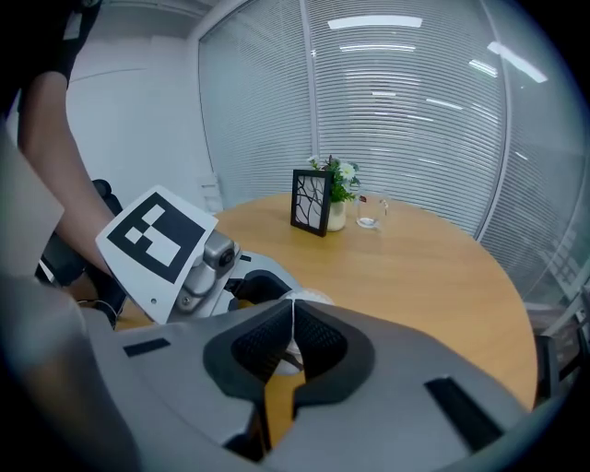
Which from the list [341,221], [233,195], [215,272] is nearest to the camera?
[215,272]

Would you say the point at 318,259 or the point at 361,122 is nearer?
the point at 318,259

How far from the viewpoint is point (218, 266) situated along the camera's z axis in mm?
110

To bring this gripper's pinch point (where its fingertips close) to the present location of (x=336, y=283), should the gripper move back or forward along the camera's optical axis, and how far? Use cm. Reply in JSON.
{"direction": "forward", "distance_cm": 11.5}

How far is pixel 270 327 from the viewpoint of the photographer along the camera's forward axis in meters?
0.072

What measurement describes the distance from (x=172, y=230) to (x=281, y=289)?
0.118m

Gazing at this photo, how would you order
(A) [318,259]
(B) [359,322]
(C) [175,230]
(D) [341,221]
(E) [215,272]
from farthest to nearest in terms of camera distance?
(D) [341,221] > (A) [318,259] > (E) [215,272] > (C) [175,230] > (B) [359,322]

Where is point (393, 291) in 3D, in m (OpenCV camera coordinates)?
(0.160, 0.098, 0.193)

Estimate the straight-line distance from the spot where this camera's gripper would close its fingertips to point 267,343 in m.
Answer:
0.041

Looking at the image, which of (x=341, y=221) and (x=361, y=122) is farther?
(x=361, y=122)

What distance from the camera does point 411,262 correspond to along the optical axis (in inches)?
9.47

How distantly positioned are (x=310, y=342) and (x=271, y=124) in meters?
1.056

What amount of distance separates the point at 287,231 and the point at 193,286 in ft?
0.948

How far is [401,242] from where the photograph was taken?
297mm

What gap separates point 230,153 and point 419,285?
1386 mm

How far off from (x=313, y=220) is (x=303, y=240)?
0.054 meters

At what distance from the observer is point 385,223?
1.246ft

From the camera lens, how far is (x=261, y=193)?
109.3 centimetres

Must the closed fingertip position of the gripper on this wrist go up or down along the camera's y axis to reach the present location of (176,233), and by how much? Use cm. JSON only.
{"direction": "up", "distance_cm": 5.2}

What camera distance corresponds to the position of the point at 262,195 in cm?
110.2

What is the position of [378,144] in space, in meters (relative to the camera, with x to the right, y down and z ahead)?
(0.418, -0.453, 0.579)

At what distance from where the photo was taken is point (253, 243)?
1.098 feet

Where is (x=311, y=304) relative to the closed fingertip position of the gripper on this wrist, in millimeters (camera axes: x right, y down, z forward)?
(18, 0, -12)

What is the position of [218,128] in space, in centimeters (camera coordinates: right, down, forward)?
(-68.2, -91.0, 94.9)

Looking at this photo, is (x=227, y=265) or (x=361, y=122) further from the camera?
(x=361, y=122)

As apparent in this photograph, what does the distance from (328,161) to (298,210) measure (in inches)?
5.91

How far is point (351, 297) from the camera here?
19.7 cm
